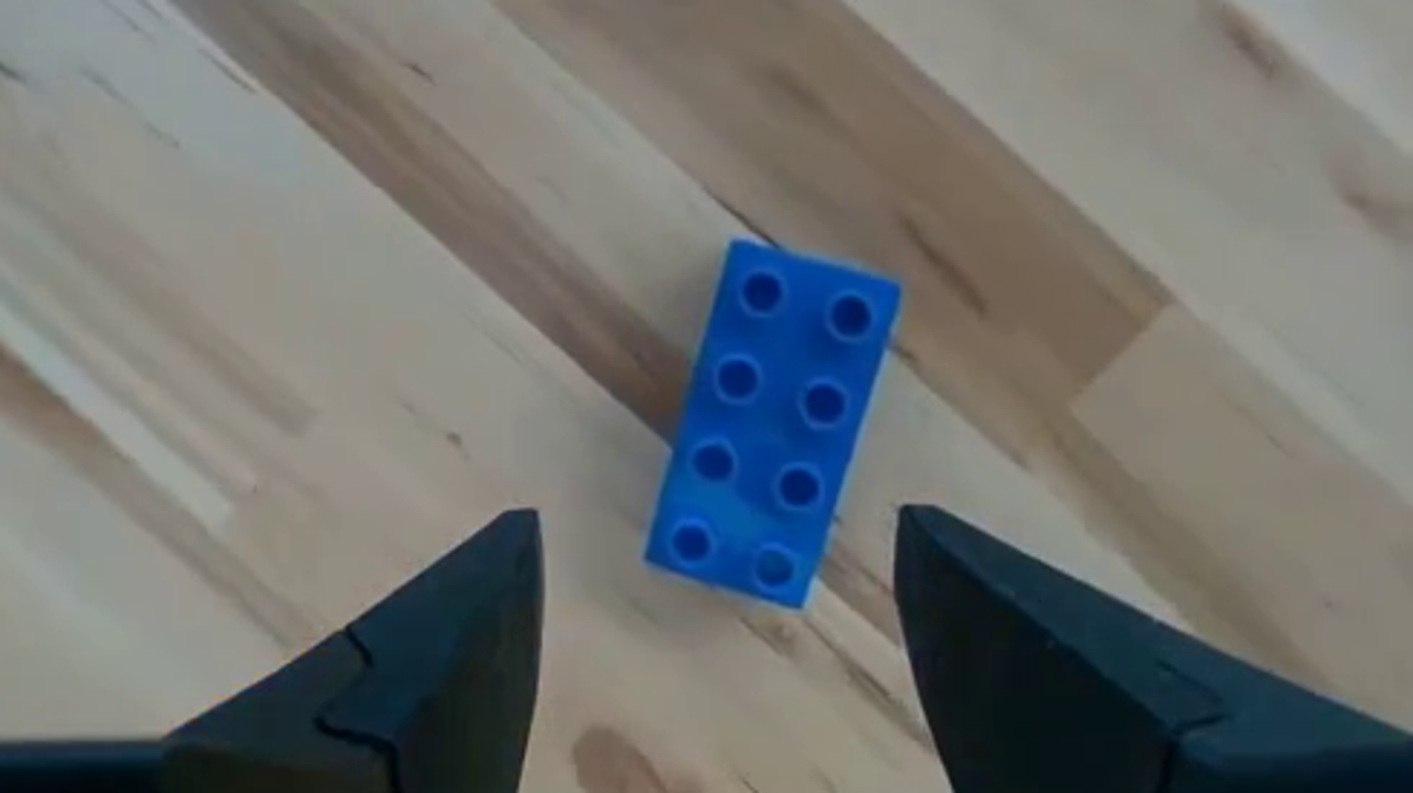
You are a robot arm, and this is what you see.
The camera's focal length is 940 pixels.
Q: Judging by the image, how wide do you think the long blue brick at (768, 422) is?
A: Roughly 3 cm
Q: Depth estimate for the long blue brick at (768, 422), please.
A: Roughly 17 cm
